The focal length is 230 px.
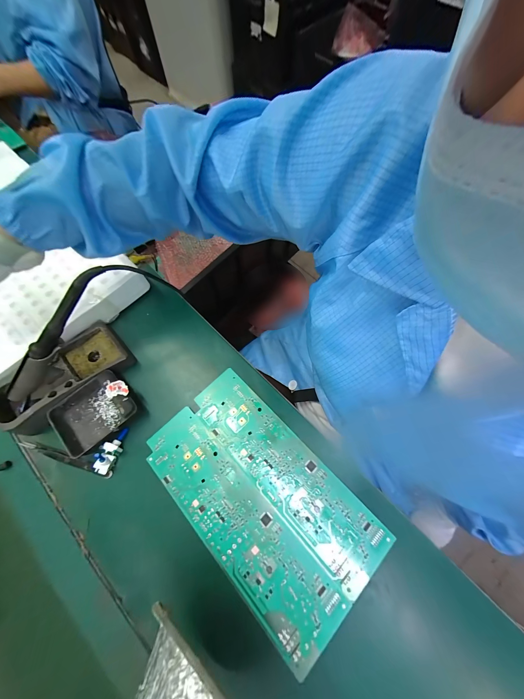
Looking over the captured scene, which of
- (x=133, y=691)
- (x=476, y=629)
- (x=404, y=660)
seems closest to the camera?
(x=133, y=691)

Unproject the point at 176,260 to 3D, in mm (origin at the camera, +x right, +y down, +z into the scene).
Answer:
(-305, -317, 830)

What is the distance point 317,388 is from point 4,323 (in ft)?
1.614

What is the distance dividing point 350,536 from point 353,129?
15.45 inches

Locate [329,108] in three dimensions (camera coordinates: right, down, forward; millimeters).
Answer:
(53, -189, 182)

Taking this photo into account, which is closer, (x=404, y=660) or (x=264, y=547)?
(x=264, y=547)

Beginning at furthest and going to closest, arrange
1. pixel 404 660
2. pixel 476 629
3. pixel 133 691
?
pixel 476 629 > pixel 404 660 > pixel 133 691

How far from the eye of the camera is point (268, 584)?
254mm

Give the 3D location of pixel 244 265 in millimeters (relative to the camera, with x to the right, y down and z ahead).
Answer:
(-53, -256, 710)

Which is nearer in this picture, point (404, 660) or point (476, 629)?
point (404, 660)

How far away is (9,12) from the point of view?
57.6cm

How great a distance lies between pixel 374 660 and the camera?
0.483 m

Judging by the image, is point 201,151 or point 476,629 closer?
point 201,151

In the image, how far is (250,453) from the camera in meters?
0.307

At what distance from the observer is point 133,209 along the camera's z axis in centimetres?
27.0

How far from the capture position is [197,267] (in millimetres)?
860

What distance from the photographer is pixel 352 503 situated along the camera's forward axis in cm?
28.3

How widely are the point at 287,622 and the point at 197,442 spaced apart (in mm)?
208

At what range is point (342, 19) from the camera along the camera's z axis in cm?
118.5

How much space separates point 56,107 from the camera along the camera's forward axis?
0.758 m

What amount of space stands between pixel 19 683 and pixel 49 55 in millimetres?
1185

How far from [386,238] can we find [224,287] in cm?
62.5

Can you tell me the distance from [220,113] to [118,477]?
438 millimetres
